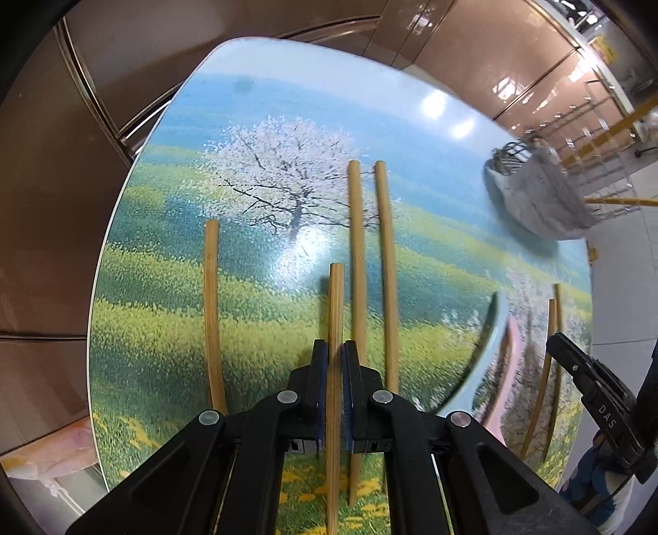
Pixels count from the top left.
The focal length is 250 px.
Depth to point (397, 389), please. Reply in plain English.
Answer: It's about 0.143 m away.
Distance from point (481, 289) to point (415, 298)? Reply in plain English.
Answer: Straight line: 0.066 m.
What's the distance from my viewpoint to point (297, 197)? Reply in plain English.
Answer: Around 0.150 m.
Point (408, 368) is how far from the camera? Reply in plain English.
Answer: Maybe 0.150 m.
distance from point (475, 248) to point (408, 368)? Reply in plain English.
Answer: 0.111 m or so.
